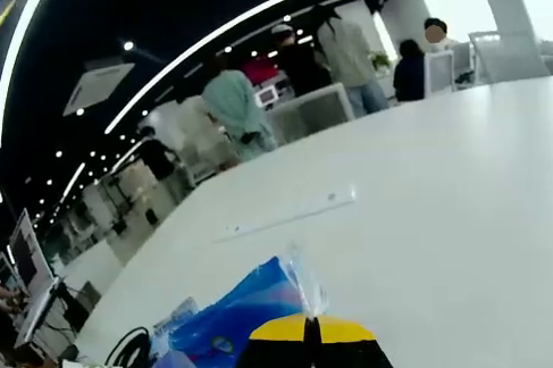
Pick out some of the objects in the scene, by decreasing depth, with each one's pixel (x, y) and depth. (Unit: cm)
1. computer monitor: [268, 95], 283.1 cm
2. green potted plant: [379, 60], 281.5 cm
3. white chair: [440, 75], 137.9 cm
4. white chair: [311, 113], 116.0 cm

